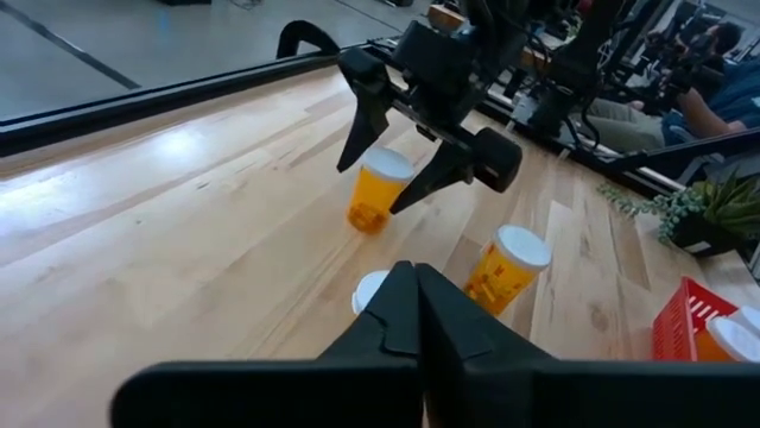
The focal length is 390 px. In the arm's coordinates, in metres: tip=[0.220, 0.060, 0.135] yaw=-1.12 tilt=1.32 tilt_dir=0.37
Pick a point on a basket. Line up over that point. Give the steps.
Basket: at (684, 303)
Going straight down, the gripper lands: below the image
Gap right in the image ≈ 0.296 m
Gap up in the image ≈ 0.152 m
Image right, in the arm's axes = (cos(yaw), sin(yaw)) = (cos(-1.12), sin(-1.12)) = (0.436, -0.900)
Image up, in the arm's axes = (-sin(yaw), cos(yaw)) = (0.900, 0.436)
Move = gap right * image right + gap up * image up = 0.296 * (0.436, -0.900) + 0.152 * (0.900, 0.436) = (0.266, -0.200) m
New position = tip + move = (0.220, 0.060) + (0.266, -0.200) = (0.486, -0.140) m
Length of the move = sqrt(0.266^2 + (-0.200)^2) = 0.333 m
Lined up before the move (within 0.02 m)? 0.333 >= 0.02, so no
